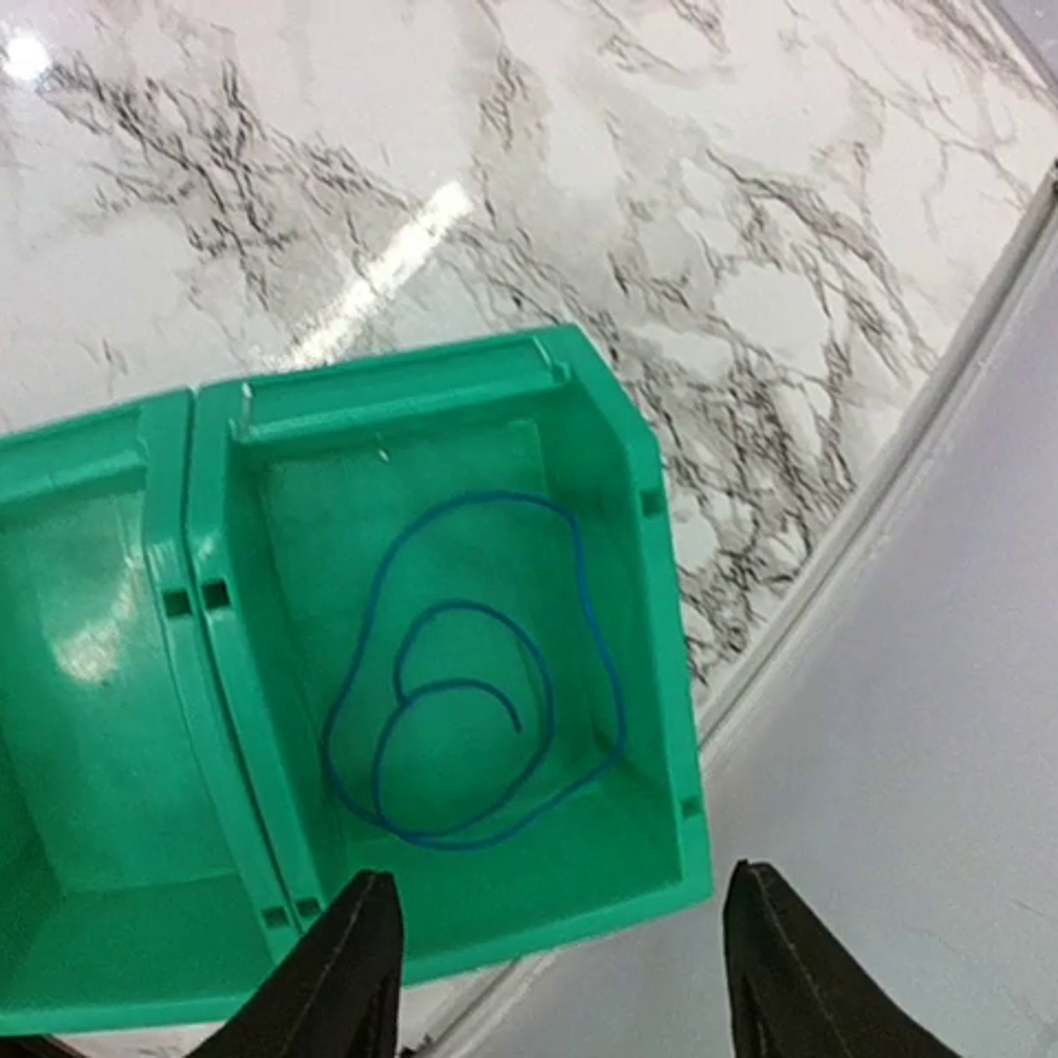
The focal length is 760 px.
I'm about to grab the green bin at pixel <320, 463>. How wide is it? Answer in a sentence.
I'd estimate 119 mm.
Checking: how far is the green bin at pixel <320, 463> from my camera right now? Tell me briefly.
Somewhere near 246 mm.
